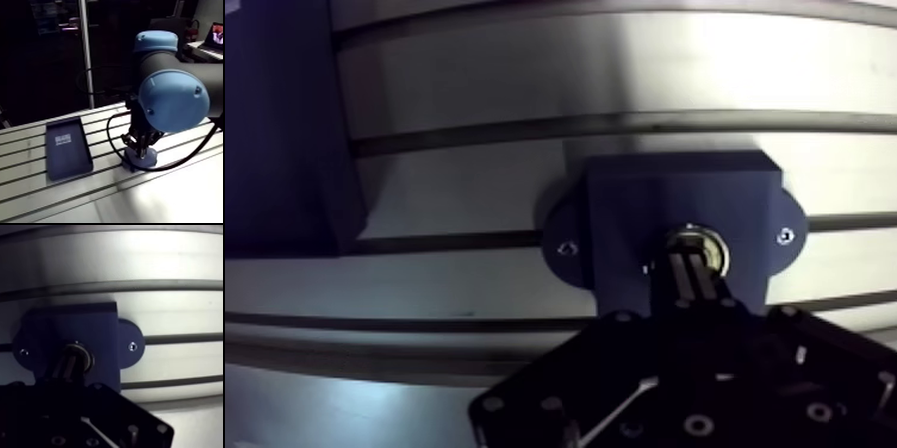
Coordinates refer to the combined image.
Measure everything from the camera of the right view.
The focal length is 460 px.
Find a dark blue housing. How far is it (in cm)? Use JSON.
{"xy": [631, 209], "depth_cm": 17.1}
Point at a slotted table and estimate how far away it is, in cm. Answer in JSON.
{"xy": [886, 106], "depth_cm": 17.3}
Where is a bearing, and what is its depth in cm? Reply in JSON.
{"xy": [713, 248], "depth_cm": 17.3}
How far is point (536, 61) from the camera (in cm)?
16.8
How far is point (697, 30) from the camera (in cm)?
16.3
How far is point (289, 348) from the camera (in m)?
0.242
